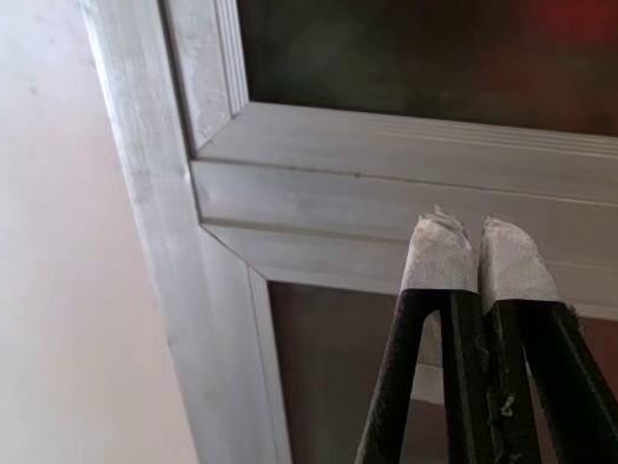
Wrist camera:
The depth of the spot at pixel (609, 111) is 12.7 in.
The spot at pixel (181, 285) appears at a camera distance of 17.8 in.
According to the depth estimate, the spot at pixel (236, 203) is 15.9 in from the camera.
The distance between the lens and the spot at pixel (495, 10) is 12.4 in.
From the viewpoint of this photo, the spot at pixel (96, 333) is 33.4 in away.
